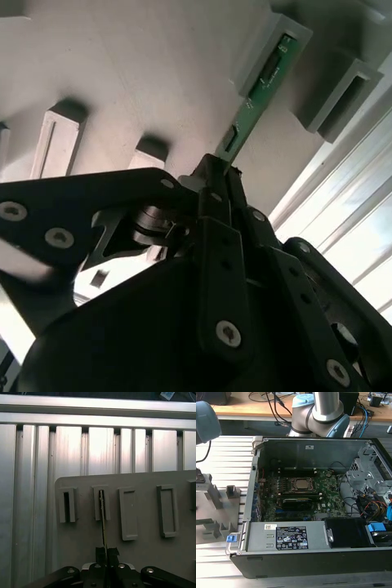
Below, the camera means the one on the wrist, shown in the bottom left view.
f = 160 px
**The flat grey plastic plate at pixel (149, 551) and the spot at pixel (79, 413): distance? Roughly is fine. Answer in a sentence.**
The real-world distance between the flat grey plastic plate at pixel (149, 551) and the spot at pixel (79, 413) is approximately 187 millimeters.

**Camera distance of the flat grey plastic plate at pixel (149, 551)? Roughly is fine. Answer in a sentence.**
Relative to the camera, the flat grey plastic plate at pixel (149, 551) sits at a depth of 188 millimeters.

**How far away from the viewer does the spot at pixel (183, 542) sit? Roughly is fine. Answer in a sentence.**
The camera sees the spot at pixel (183, 542) at a depth of 190 millimeters.

**what is distance of the spot at pixel (174, 411) to the camera
Roughly is fine. Answer in a sentence.**
From the lens, the spot at pixel (174, 411) is about 206 millimeters away.

**Under 200 millimeters from the camera, the spot at pixel (126, 568)?**
yep

**Please determine how far apart the spot at pixel (183, 542) and the spot at pixel (31, 452) are. Roughly is fine. Answer in a sentence.**
Measured in 3D, the distance from the spot at pixel (183, 542) to the spot at pixel (31, 452) is 211 millimeters.

**Say whether the spot at pixel (79, 413) is located less than 80 millimeters from the camera that shot this.**
nope

